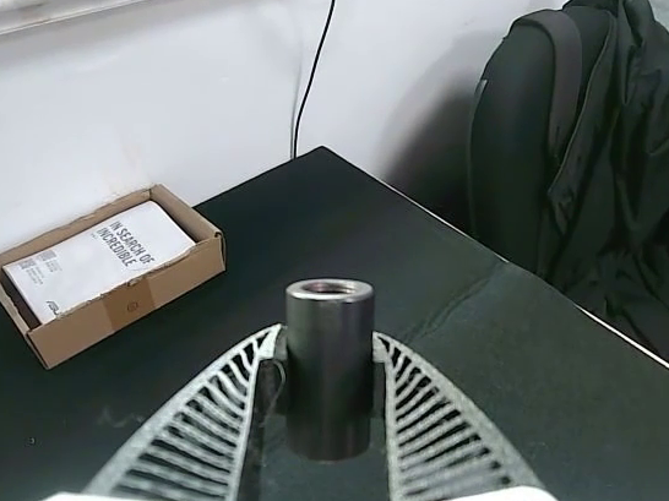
* **pixel (306,60) depth (from camera):** 0.67 m
* **depth excess of pixel (663,305) over pixel (224,223):** 0.37 m
* **pixel (572,293) range from camera:** 0.97 m
* **more distant: pixel (485,439) or pixel (368,349):** pixel (368,349)
* **range to pixel (262,11):** 0.59 m
